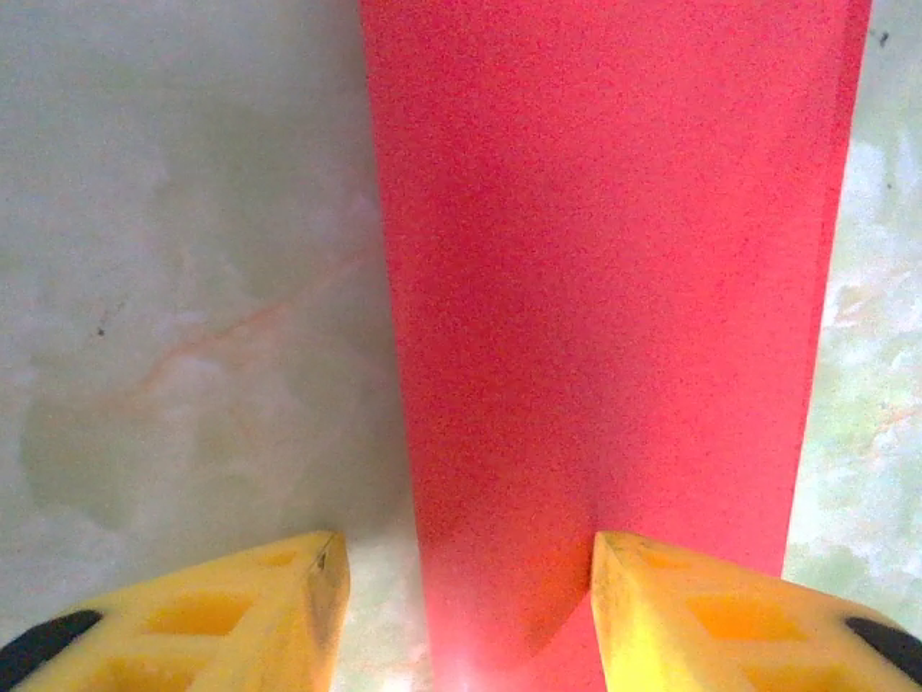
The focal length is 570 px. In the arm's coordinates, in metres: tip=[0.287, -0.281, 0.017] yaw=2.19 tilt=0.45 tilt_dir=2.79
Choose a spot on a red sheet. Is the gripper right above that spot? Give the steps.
Red sheet: pixel (612, 173)
Going straight down, the gripper lands at: (462, 515)
Gap right in the picture ≈ 0.024 m
Gap up in the picture ≈ 0.056 m
Picture right, in the arm's axes = (cos(yaw), sin(yaw)) = (cos(2.19), sin(2.19)) = (-0.580, 0.814)
Picture up, in the arm's axes = (-sin(yaw), cos(yaw)) = (-0.814, -0.580)
Move = gap right × picture right + gap up × picture up = 0.024 × (-0.580, 0.814) + 0.056 × (-0.814, -0.580) = (-0.060, -0.013) m
Goal = tip + move = (0.287, -0.281) + (-0.060, -0.013) = (0.227, -0.294) m
Distance to move = √((-0.060)² + (-0.013)²) = 0.061 m
Lined up (within 0.02 m)? 0.061 ≥ 0.02, so no
